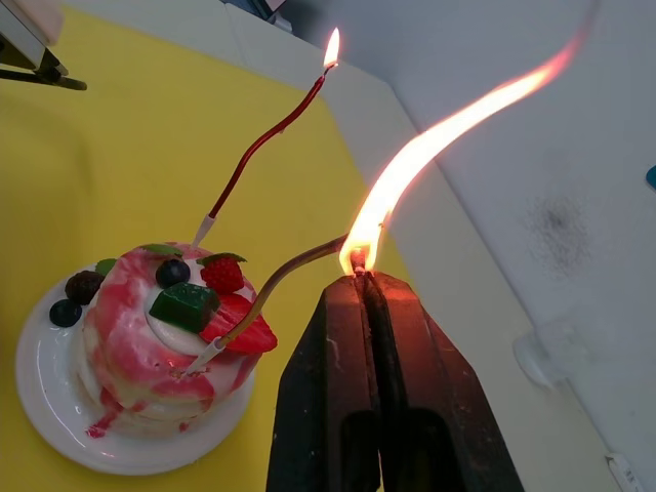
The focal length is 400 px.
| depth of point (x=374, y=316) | 0.08 meters. |
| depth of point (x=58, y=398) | 0.18 meters. |
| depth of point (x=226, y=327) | 0.17 meters. |
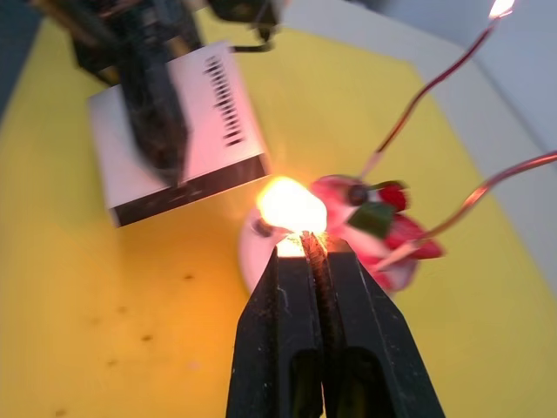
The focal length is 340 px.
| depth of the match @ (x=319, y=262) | 0.08 meters. |
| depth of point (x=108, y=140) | 0.17 meters. |
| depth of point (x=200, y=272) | 0.21 meters. |
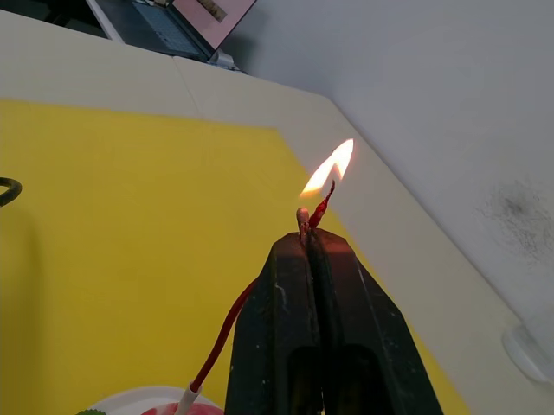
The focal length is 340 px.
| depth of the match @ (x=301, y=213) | 0.11 meters. |
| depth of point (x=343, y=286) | 0.07 meters. |
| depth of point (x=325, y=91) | 0.84 meters. |
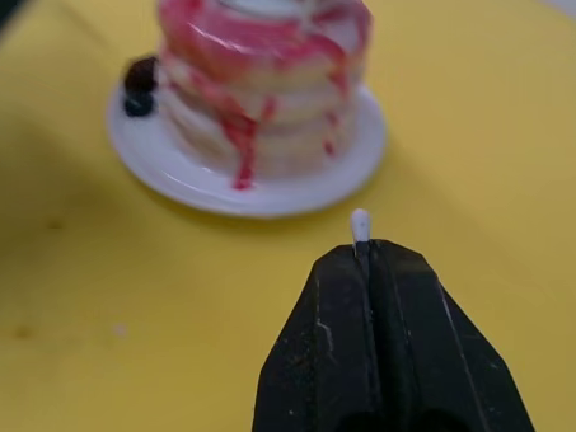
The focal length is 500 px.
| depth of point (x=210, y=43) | 0.16 meters. |
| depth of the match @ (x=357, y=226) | 0.12 meters. |
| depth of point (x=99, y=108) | 0.23 meters. |
